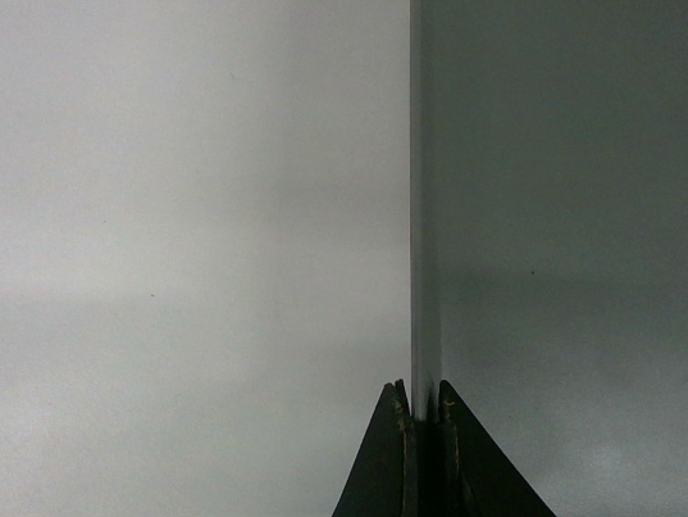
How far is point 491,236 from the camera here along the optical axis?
0.12 m

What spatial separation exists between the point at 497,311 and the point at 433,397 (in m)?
0.03

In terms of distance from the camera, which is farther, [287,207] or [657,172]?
[287,207]

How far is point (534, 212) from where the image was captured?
116 millimetres

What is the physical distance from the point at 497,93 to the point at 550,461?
0.282ft

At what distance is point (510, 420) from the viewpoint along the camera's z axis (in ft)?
0.34

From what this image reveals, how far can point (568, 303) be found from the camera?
0.11 meters

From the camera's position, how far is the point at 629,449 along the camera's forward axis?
0.10 meters

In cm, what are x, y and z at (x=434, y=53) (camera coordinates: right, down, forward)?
(2.3, -5.2, 13.1)

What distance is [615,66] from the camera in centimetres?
12.9

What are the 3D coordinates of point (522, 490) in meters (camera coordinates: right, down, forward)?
(0.025, 0.032, 0.069)

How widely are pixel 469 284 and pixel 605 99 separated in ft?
0.20

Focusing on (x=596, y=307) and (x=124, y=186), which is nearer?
(x=596, y=307)

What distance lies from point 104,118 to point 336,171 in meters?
0.10

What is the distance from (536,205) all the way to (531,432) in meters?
0.05

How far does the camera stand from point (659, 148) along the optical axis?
0.407 ft

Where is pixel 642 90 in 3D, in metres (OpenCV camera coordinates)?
(0.075, -0.042, 0.128)

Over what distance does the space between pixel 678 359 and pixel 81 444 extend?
192mm

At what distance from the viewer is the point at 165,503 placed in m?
0.18

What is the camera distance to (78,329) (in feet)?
0.65

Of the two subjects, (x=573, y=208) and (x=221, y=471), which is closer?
(x=573, y=208)
